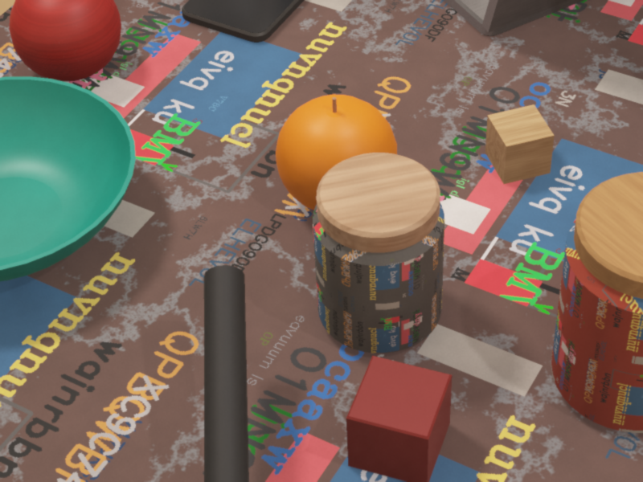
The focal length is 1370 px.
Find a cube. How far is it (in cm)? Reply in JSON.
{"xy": [399, 420], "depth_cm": 69.0}
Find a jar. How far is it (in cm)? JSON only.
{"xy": [378, 252], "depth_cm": 71.7}
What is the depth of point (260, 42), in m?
0.99
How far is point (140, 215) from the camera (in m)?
0.86
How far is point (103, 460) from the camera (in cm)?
73.4
